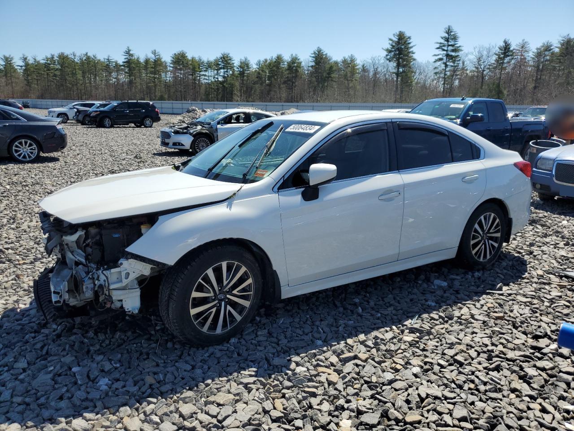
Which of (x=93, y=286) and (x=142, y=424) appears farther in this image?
(x=93, y=286)

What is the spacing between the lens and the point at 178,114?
49.6m

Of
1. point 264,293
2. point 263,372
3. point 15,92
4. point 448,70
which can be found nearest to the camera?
point 263,372

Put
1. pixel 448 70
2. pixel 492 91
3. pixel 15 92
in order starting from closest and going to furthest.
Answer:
1. pixel 492 91
2. pixel 448 70
3. pixel 15 92

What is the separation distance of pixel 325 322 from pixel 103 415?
77.3 inches

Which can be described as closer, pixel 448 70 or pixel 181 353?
pixel 181 353

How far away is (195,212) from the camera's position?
3.50 meters

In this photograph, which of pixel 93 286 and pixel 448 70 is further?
pixel 448 70

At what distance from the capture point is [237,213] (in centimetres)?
357

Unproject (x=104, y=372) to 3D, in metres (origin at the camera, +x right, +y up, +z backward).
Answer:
(-1.35, -1.16, -3.31)

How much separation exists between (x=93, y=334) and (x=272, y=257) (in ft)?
5.44

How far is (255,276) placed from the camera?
145 inches

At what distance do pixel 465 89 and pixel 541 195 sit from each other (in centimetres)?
4592

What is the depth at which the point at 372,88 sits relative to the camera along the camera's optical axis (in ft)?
202

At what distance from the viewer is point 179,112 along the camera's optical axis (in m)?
50.4

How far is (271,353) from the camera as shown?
3.59m

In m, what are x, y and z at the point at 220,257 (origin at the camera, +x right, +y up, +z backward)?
(-0.51, -0.33, -3.47)

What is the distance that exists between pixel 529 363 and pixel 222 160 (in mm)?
3146

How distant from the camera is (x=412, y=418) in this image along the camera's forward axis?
112 inches

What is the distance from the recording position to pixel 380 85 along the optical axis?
62.7m

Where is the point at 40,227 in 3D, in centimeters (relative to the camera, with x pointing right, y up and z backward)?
(-385, -19, -702)

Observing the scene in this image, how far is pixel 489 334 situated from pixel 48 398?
3.46m

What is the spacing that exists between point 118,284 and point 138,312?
1.11 feet
